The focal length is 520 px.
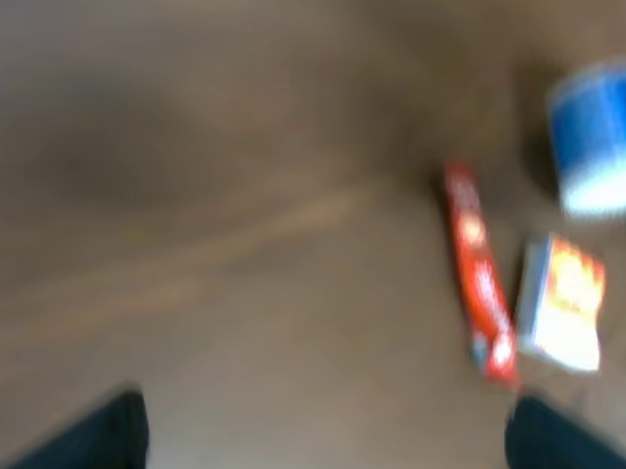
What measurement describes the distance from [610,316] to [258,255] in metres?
0.28

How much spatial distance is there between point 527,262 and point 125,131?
0.28m

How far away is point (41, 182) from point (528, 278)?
311 millimetres

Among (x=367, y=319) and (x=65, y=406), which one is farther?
(x=367, y=319)

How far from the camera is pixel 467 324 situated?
345mm

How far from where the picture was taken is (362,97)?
0.37 metres

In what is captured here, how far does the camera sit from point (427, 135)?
381mm

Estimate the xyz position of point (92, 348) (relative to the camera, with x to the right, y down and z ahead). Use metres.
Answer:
(-0.115, 0.060, 0.272)

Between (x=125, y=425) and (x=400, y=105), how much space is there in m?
0.34

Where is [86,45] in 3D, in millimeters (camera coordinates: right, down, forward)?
(-139, -117, 320)

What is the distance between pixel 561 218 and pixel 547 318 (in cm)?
10.7

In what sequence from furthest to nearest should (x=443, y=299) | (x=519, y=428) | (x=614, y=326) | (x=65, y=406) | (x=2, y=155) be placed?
(x=614, y=326)
(x=443, y=299)
(x=2, y=155)
(x=65, y=406)
(x=519, y=428)

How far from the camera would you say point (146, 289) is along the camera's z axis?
0.948 feet

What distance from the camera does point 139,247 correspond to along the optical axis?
0.29m

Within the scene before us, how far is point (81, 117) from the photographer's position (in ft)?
1.00

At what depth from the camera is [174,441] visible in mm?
271

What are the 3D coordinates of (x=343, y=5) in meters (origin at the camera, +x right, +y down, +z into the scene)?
(0.024, -0.175, 0.392)

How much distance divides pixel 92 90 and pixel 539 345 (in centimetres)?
32.1

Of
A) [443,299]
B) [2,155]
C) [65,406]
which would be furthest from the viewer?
[443,299]

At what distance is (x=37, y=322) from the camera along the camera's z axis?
10.56 inches

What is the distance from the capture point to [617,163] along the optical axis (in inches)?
13.25

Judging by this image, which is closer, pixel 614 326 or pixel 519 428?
pixel 519 428

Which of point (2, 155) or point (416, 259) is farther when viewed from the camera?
point (416, 259)
